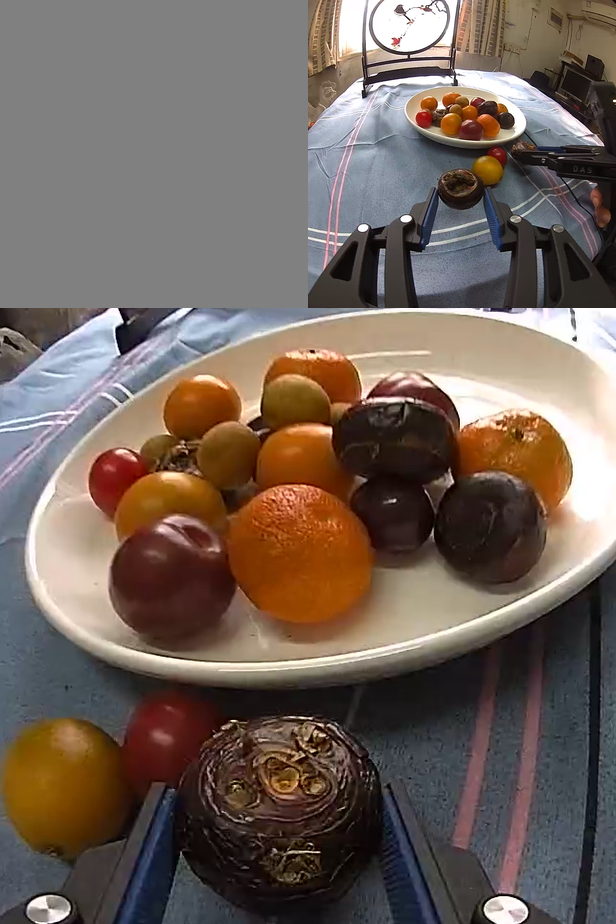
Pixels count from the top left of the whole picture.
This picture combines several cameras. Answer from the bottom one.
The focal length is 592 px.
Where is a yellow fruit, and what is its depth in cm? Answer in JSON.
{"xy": [60, 787], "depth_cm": 14.2}
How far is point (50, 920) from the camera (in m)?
0.074
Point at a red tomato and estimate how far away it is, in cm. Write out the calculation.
Pixel: (172, 731)
Edges: (131, 781), (192, 694)
Apparent size = sqrt((192 - 131)^2 + (781 - 694)^2) = 106 px
Real size: about 2.8 cm
Distance = focal length * real size / apparent size = 592 * 2.8 / 106 = 15.6 cm
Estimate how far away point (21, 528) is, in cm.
29.5
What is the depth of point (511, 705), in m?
0.156
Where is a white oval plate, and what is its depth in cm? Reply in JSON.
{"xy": [563, 362], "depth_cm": 22.3}
